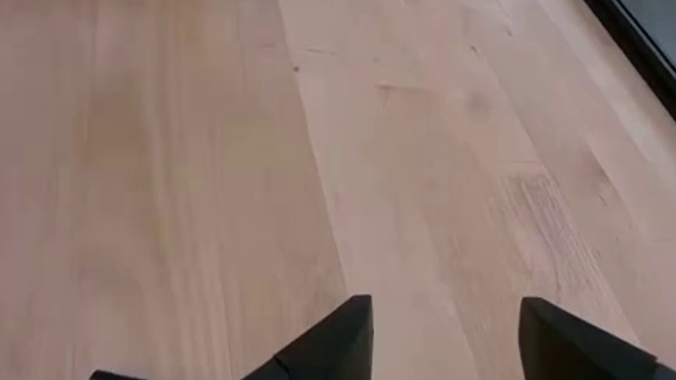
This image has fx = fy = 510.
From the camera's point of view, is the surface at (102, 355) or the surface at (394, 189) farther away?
surface at (394, 189)
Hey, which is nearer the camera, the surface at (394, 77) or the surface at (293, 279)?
surface at (293, 279)
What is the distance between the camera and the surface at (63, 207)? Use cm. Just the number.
18.9
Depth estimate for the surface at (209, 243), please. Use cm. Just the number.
19.3
